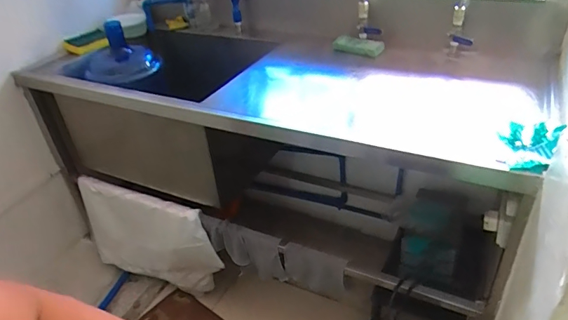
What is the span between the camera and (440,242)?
125.2cm

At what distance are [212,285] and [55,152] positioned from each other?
705mm

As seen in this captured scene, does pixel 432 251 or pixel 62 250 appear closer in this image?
pixel 432 251

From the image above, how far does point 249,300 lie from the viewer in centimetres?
156.3

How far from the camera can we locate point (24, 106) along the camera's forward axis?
1271 millimetres

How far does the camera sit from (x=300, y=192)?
1801 millimetres

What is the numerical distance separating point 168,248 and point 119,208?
20.6 centimetres

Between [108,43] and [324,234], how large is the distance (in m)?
1.100

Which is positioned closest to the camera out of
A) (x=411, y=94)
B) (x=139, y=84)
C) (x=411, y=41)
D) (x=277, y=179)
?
(x=139, y=84)

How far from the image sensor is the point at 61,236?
5.205ft

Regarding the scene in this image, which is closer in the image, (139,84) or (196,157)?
(139,84)

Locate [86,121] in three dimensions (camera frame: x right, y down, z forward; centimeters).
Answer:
(-58.3, -11.5, 123.9)

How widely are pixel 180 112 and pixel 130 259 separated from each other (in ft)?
2.514

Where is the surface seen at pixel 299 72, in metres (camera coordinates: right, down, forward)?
(0.044, -0.244, 1.174)

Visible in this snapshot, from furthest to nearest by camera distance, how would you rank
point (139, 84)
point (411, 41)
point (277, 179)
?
point (277, 179) → point (411, 41) → point (139, 84)

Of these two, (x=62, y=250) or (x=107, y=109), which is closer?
(x=107, y=109)

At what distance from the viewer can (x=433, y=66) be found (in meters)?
1.176

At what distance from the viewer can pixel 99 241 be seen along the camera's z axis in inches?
63.55

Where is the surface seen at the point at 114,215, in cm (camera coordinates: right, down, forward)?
(-57.1, 18.8, 141.5)

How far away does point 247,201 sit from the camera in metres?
1.810

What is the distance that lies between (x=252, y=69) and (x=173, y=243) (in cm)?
59.8

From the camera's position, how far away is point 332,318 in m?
1.534

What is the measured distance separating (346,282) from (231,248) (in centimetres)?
35.7
